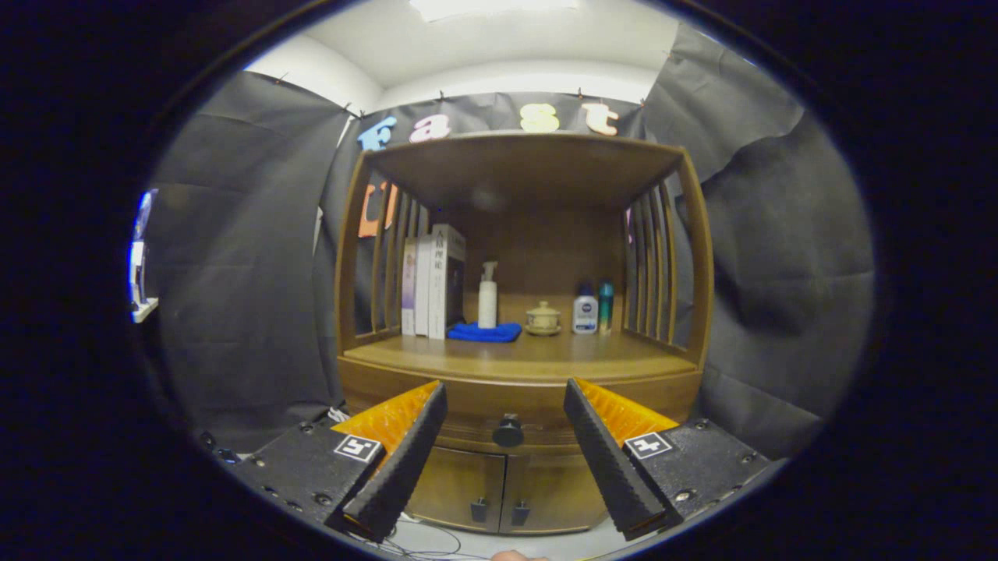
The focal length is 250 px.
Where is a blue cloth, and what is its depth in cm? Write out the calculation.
Pixel: (465, 332)
Endpoints: (447, 332), (520, 332)
Apparent span = 520 - 447 = 73 px
Physical span ~ 16.1 cm
Distance from the camera = focal length * physical span / apparent span = 250 * 16.1 / 73 = 55.1 cm
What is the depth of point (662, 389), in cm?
24.6
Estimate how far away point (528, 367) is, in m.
0.321
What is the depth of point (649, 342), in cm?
43.8
